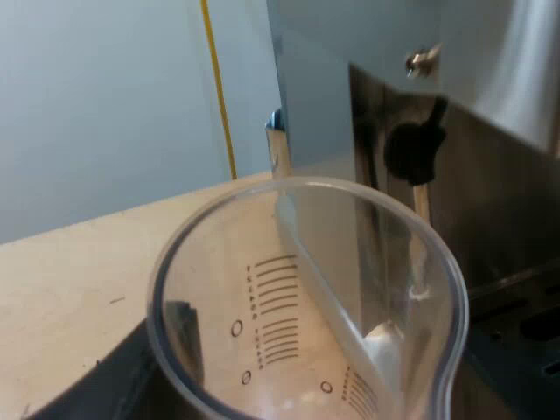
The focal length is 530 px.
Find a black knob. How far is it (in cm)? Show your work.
Location: (416, 149)
Edges: (391, 131), (440, 145)
Span in the image = √((440 - 391)² + (145 - 131)²) = 51 px
Actual span ≈ 2.3 cm
Distance from the camera = focal length · actual span / span in the image = 530 · 2.3 / 51 = 23.9 cm
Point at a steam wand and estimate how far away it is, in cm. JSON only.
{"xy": [421, 206], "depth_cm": 25.5}
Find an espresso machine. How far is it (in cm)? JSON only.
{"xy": [489, 175], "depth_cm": 28.9}
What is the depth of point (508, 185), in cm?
30.0
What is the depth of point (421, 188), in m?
0.250
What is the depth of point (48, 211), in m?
1.027
